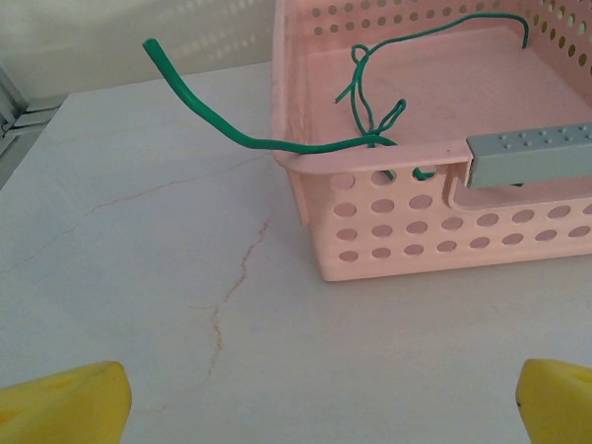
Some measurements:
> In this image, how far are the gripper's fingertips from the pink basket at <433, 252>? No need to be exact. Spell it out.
four inches
